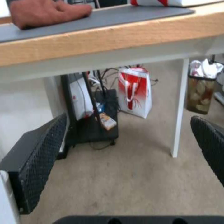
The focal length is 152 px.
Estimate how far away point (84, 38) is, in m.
0.197
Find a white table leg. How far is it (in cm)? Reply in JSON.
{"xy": [178, 106], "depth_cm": 87.6}
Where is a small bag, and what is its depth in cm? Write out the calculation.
Position in the image: (135, 91)
Edge pixels: (118, 93), (150, 92)
Span in the image = √((150 − 118)² + (93 − 92)²) = 32 px
Physical span ≈ 30.3 cm
Distance = focal length × physical span ÷ span in the image = 152 × 30.3 ÷ 32 = 143.9 cm
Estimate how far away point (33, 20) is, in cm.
27.5
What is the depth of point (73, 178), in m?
0.994
